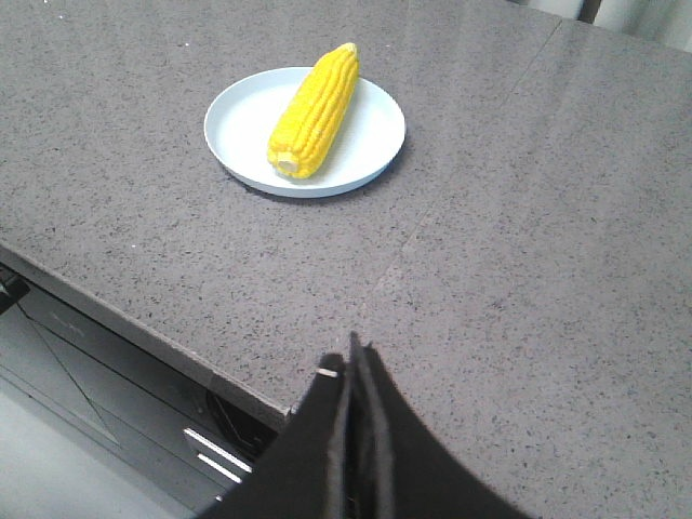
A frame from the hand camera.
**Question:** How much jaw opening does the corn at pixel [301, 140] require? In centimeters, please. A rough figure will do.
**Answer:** 5 centimeters

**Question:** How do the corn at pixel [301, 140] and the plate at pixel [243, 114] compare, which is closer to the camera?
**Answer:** The corn

